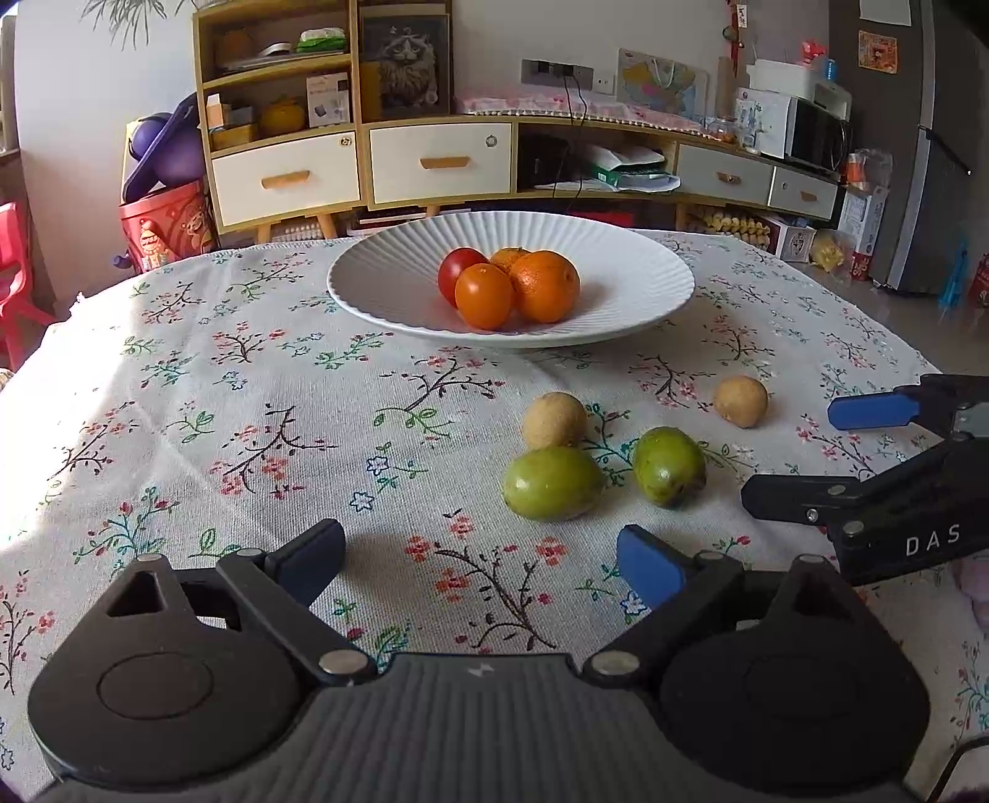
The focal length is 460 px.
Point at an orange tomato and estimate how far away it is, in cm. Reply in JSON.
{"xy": [484, 295], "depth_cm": 22.9}
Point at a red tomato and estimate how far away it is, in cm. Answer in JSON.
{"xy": [458, 269], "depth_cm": 25.1}
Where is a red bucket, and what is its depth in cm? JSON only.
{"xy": [164, 226], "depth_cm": 86.3}
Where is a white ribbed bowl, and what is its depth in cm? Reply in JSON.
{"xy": [384, 291], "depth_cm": 25.1}
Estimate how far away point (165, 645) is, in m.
0.054
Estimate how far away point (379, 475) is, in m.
0.174
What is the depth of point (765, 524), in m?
0.152
